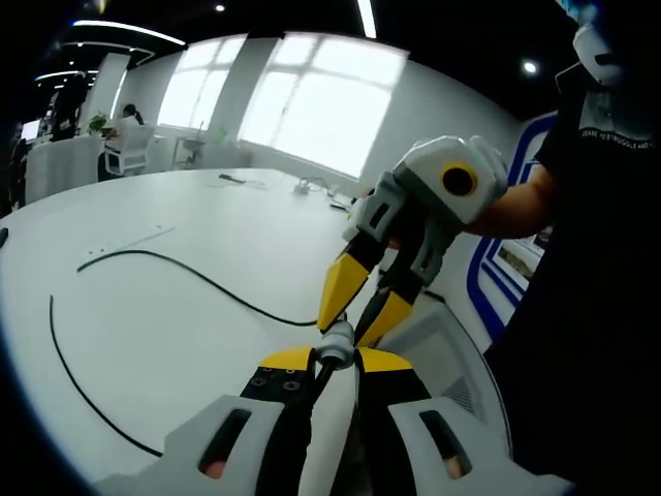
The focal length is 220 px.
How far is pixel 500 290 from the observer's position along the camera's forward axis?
144.1 centimetres

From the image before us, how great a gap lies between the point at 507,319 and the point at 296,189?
185.2 cm

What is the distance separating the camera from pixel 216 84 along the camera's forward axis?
2333mm

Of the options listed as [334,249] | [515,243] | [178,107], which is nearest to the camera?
[334,249]

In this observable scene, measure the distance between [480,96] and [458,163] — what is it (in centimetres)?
273.4

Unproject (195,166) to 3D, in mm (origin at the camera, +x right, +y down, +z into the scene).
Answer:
(-1927, -1168, 2423)

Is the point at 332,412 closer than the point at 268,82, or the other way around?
the point at 332,412

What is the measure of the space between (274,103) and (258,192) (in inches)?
78.13

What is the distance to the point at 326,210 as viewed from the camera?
1270 millimetres

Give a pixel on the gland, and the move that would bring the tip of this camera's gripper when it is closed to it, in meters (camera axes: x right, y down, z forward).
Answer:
(333,344), offset (-0.004, -0.008, -0.005)

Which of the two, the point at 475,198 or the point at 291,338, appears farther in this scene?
the point at 291,338

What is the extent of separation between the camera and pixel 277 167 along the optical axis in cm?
248.6

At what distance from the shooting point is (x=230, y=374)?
24.5 centimetres

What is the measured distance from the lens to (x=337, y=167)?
232.4 centimetres

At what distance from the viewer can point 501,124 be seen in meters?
1.610

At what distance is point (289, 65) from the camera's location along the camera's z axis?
2046mm

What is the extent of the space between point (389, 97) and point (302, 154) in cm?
121.7

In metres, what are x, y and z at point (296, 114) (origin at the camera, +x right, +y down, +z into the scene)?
(-0.456, -1.650, 2.238)
